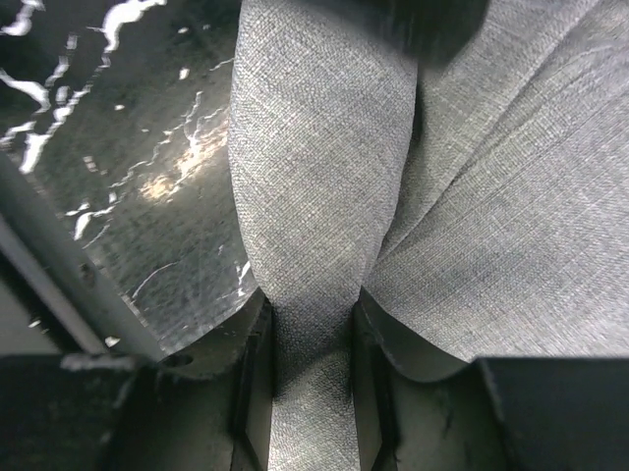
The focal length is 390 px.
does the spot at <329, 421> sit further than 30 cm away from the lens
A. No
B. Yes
A. No
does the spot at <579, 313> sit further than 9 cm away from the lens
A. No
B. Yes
B. Yes
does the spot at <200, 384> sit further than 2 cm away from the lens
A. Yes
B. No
A. Yes
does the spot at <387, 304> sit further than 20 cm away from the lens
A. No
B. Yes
A. No
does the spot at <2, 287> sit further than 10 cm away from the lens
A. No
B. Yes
B. Yes
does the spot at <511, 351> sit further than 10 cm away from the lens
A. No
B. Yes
B. Yes
